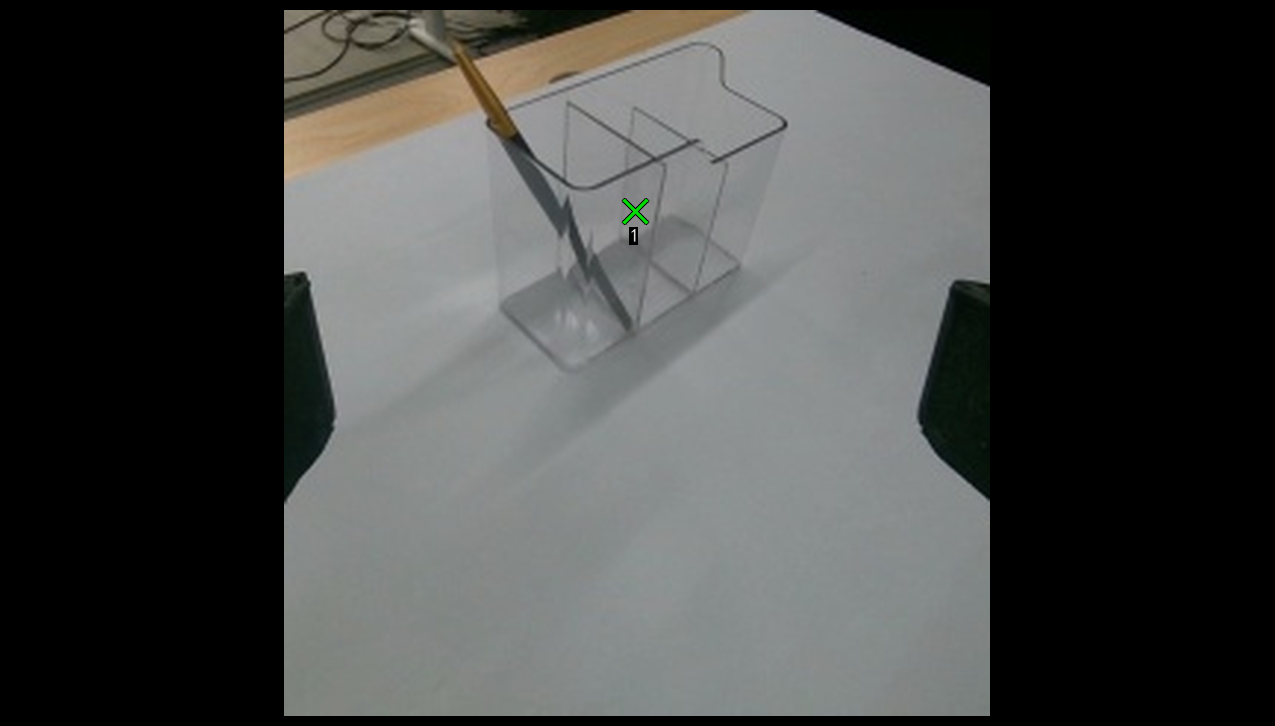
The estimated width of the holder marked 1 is 5.7 in.
